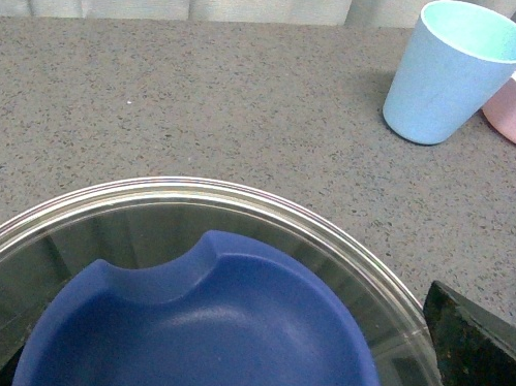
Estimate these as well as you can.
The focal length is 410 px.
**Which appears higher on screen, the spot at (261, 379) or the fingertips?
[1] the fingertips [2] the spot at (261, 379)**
[1]

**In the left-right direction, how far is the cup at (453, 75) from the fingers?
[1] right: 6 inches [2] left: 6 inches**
[1]

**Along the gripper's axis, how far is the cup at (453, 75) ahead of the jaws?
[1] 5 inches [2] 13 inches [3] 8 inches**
[3]

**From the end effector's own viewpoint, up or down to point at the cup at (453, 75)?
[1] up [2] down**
[1]

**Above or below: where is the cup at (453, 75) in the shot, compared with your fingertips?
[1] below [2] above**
[2]

